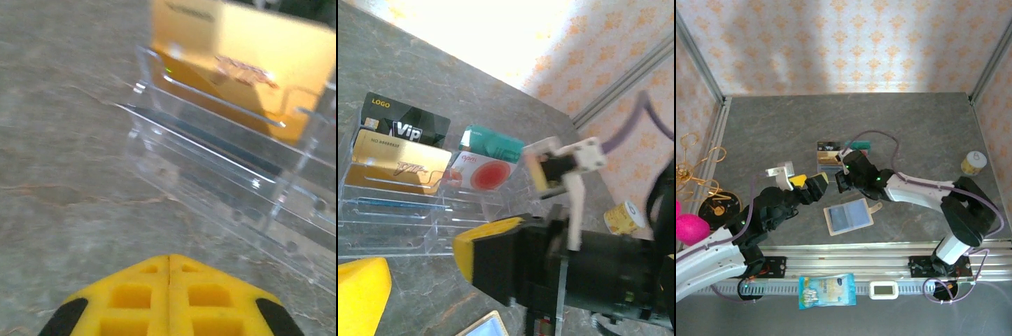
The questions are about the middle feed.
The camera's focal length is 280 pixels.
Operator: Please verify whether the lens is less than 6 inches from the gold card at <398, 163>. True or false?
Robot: False
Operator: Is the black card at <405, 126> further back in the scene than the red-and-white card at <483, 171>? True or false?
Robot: False
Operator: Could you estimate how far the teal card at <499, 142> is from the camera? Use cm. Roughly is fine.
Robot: About 34 centimetres
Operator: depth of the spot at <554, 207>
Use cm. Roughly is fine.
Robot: About 24 centimetres
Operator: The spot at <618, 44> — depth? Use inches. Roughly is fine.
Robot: About 29 inches
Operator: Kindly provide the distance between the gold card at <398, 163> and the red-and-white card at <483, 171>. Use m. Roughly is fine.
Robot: About 0.10 metres
